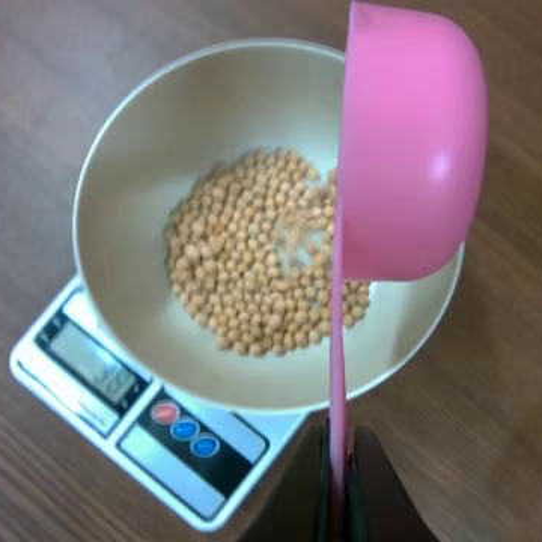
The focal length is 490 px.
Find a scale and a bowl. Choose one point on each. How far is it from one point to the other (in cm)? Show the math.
Scale: at (199, 450), depth: about 26.7 cm
Bowl: at (246, 97), depth: about 24.7 cm
Difference across the image: about 18.9 cm
Depth difference = 26.7 - 24.7 = 2.0 cm
Distance = sqrt(difference across the image^2 + depth difference^2) = sqrt(18.9^2 + 2.0^2) = 19.0 cm
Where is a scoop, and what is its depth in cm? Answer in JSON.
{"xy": [416, 97], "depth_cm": 9.8}
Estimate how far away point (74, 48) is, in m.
0.33
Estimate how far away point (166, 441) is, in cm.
26.7
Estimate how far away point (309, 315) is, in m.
0.26
